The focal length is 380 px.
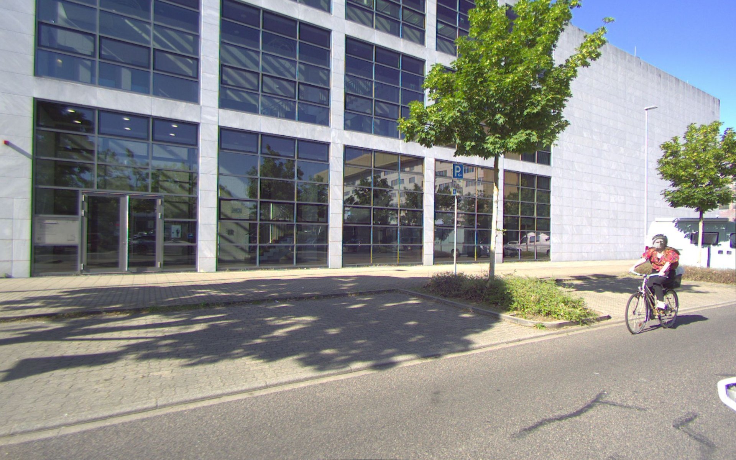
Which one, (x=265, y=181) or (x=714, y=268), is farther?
(x=265, y=181)

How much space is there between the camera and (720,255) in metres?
15.9

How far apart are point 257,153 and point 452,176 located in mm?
7992

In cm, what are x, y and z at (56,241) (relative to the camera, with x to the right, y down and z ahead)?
(-973, 25, 1169)

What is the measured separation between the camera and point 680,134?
49.0 feet

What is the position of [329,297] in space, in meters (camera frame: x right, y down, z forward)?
(-0.98, 1.48, 8.95)

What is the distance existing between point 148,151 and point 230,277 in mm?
5428

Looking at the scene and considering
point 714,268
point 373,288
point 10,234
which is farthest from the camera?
point 714,268

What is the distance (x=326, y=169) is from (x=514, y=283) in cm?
1026

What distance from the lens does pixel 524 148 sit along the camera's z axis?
28.5 ft

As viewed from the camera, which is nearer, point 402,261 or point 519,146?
point 519,146

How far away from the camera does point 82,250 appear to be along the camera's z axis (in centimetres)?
1207

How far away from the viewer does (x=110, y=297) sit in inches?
306

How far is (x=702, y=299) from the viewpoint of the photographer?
9955mm

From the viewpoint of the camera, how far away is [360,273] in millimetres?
13137

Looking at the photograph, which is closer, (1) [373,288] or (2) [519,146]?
(2) [519,146]

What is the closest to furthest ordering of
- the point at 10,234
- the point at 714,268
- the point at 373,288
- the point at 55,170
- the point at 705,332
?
1. the point at 705,332
2. the point at 373,288
3. the point at 10,234
4. the point at 714,268
5. the point at 55,170

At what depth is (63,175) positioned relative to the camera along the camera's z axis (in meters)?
16.9

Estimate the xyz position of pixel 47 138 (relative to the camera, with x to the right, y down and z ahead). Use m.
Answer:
(-14.43, -4.02, 16.84)

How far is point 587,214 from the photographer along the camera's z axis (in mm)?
26844

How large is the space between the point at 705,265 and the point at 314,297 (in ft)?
51.8

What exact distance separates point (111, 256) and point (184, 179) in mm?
30651

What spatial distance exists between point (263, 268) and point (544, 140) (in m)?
10.5
